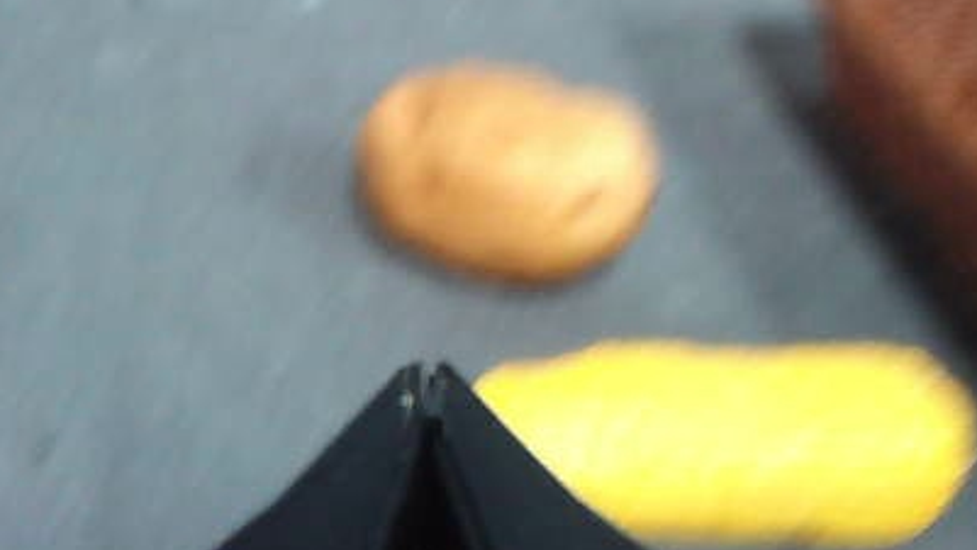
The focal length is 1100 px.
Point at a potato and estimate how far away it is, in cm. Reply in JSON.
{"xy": [505, 171], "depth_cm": 32.1}
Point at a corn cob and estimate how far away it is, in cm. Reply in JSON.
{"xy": [739, 439], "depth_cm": 26.2}
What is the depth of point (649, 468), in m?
0.259
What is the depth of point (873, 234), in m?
0.414
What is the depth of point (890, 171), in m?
0.431
